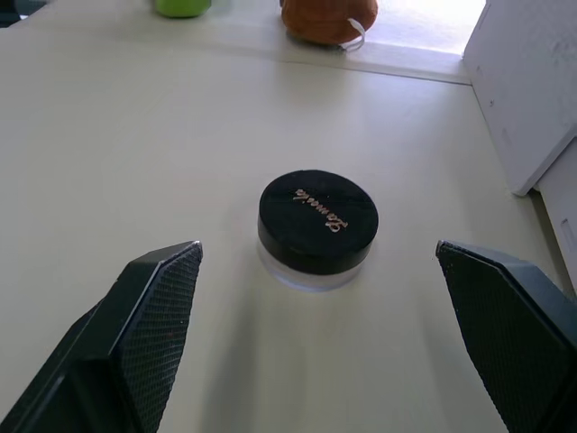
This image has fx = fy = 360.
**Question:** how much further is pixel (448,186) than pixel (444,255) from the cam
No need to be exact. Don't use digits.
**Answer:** eleven centimetres

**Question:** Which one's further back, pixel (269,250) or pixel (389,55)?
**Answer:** pixel (389,55)

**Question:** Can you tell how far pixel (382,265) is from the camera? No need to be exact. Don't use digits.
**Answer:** seventeen centimetres

